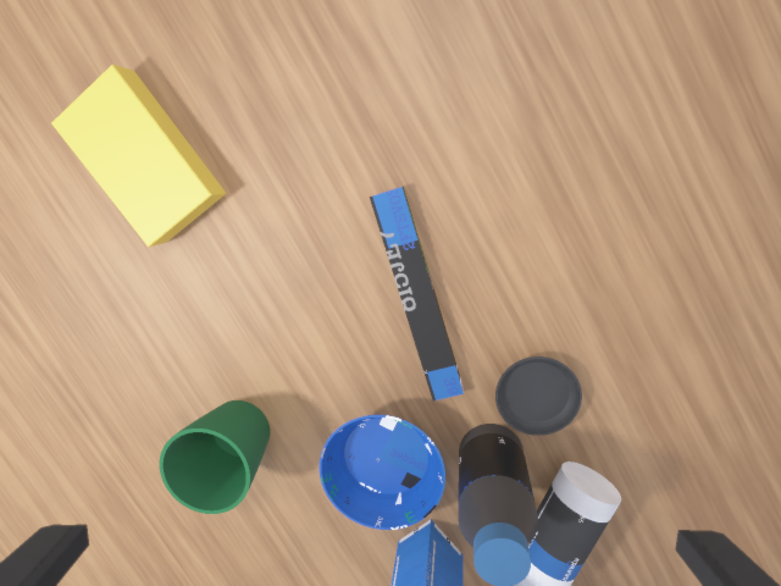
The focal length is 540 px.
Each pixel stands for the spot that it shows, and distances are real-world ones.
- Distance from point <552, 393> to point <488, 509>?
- 10.7 cm
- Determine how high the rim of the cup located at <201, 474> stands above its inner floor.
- 5.8 cm
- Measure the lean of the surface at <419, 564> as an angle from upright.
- 0°
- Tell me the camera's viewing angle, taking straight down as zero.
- 15°
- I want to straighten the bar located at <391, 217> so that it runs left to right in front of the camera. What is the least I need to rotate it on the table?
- 73°
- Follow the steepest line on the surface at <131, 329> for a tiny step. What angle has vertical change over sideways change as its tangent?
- 0°
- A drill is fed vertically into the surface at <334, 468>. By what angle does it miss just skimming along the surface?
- 27°
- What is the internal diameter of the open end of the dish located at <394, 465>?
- 8.6 cm
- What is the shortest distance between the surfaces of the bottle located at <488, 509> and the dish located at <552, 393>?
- 0.6 cm
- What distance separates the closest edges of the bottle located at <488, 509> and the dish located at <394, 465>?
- 0.9 cm
